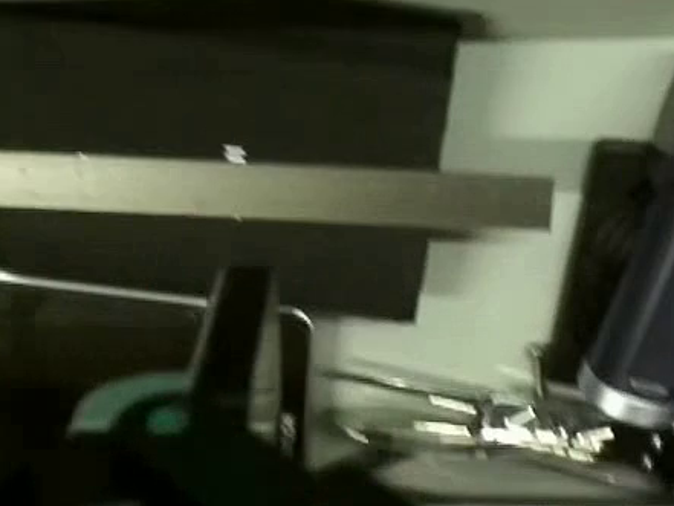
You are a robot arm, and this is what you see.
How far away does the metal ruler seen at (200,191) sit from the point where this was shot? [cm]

~50.0 cm.

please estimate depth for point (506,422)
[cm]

~54.7 cm.

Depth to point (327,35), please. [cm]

~46.1 cm.

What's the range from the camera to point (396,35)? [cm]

~45.7 cm.

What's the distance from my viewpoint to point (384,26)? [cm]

~45.9 cm.

